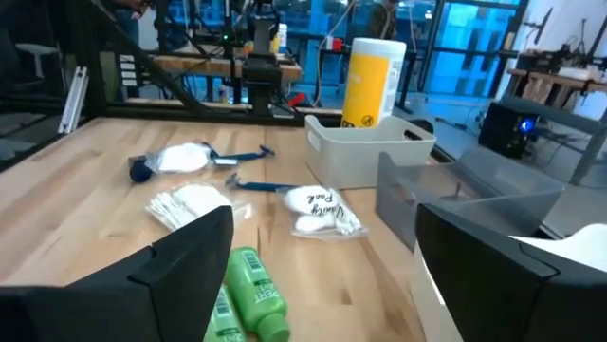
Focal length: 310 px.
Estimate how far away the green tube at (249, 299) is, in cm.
25.2
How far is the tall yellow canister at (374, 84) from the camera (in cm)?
62.0
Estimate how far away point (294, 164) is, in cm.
55.1
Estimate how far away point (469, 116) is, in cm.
462.1
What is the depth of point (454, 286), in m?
0.086
